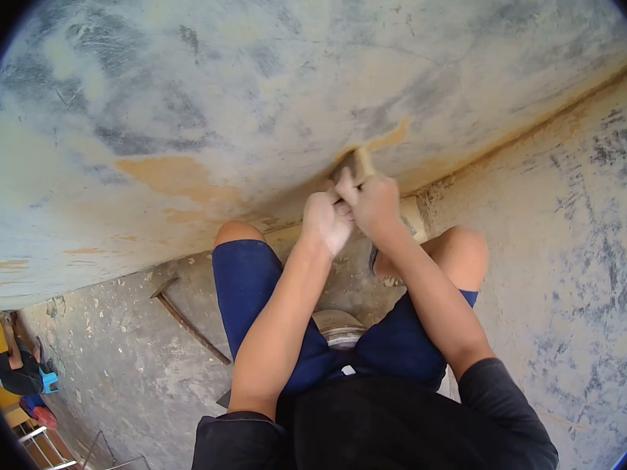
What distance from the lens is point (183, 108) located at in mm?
136

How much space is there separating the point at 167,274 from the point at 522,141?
1.230 metres

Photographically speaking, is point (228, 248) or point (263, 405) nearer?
point (263, 405)

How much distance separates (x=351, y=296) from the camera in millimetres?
882

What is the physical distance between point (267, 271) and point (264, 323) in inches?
3.15

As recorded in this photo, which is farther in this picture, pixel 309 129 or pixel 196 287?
pixel 196 287

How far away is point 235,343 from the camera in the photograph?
360 millimetres

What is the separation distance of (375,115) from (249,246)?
25.4 centimetres

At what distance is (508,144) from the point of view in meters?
0.365

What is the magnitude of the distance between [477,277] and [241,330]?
0.411 meters

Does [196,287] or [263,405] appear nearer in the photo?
[263,405]

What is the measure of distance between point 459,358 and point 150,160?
1.586ft

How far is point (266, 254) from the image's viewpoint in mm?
374

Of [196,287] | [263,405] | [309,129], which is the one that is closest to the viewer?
[309,129]

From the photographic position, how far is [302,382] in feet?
1.189

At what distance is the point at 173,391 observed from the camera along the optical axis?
0.815m

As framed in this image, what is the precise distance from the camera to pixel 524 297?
0.409 m

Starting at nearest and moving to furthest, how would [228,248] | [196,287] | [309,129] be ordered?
[309,129] < [228,248] < [196,287]

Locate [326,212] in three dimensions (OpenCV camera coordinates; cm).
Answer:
(1.9, -3.2, 34.3)

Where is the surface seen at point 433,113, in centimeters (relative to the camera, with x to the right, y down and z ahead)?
(14.0, -14.4, 23.3)

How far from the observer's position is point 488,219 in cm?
51.3

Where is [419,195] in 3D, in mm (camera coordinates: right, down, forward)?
(399, -152, 844)

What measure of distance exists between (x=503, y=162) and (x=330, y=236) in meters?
0.442
